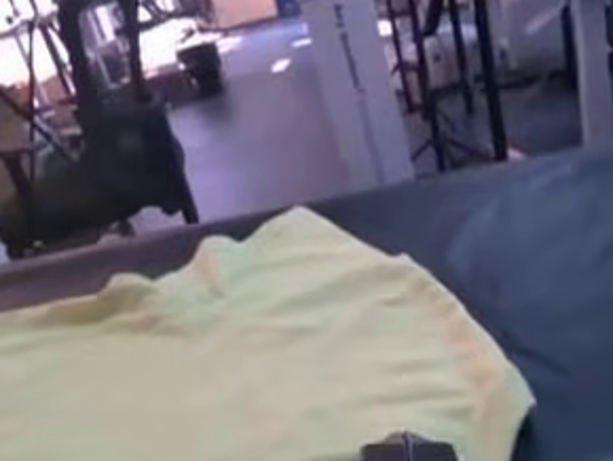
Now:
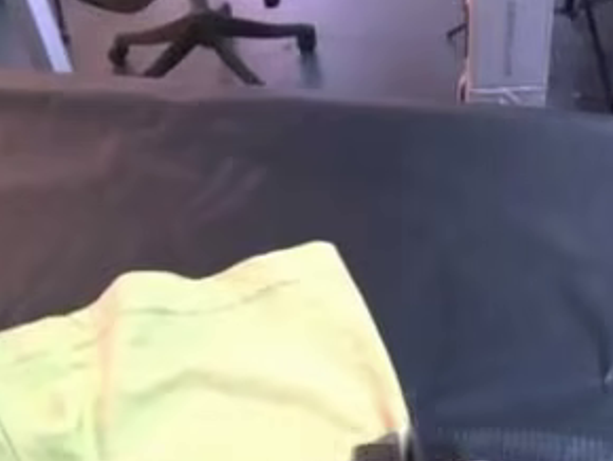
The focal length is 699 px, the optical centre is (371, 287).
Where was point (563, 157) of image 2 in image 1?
[388, 206]
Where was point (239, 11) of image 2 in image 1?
hidden
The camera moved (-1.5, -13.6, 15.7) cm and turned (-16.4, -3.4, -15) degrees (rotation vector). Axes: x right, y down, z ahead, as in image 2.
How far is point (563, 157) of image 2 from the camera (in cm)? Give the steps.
In image 1: (388, 206)
Lens distortion: small
With the camera's turn undone = (388, 206) rotated by (16.4, 3.4, 15) degrees = (482, 6)
Parallax in y = 6 - 157 = -151 px
Pixels from centre = 6 - 287 = -281 px
Depth = (focal length * move down - pixels from centre * move ahead) / parallax = (699 * (-13.6) - (-281) * 15.7) / (-151) = (-9506.4 - (-4411.7)) / (-151) = -5094.7 / (-151) = 33.7 cm
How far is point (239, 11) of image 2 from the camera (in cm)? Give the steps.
In image 1: hidden, so can't triangulate
Estimated depth ≈ 233.9 cm
